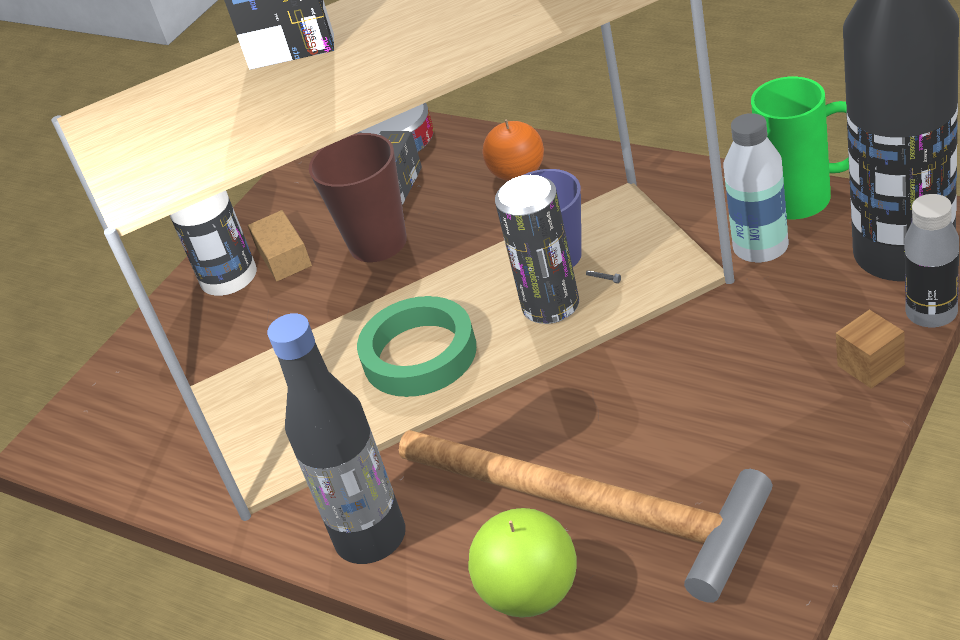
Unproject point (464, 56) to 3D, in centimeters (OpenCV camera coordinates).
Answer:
(-1.2, -19.7, 110.4)

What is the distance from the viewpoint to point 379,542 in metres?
1.160

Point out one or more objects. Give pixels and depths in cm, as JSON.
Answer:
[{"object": "mug", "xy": [800, 140], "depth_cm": 131.3}]

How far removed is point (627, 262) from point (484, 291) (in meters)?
0.135

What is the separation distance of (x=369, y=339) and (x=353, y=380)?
0.129 ft

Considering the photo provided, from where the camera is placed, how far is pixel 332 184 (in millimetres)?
1381

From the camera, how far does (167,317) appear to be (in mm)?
1455

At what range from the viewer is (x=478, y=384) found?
128.5 cm

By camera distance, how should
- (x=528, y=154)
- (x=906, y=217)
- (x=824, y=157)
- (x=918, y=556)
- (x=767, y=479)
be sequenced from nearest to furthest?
(x=767, y=479) < (x=906, y=217) < (x=824, y=157) < (x=528, y=154) < (x=918, y=556)

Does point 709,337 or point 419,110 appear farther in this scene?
point 419,110

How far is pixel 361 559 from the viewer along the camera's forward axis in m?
1.168

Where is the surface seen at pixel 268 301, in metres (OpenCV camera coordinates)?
(-0.207, -0.018, 1.442)

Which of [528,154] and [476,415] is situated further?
[528,154]

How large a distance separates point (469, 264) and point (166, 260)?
1.438 metres

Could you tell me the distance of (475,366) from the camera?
1.302 m

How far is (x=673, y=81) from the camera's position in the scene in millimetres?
2821

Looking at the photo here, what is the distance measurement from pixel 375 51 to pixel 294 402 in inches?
11.00

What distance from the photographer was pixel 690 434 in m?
1.203
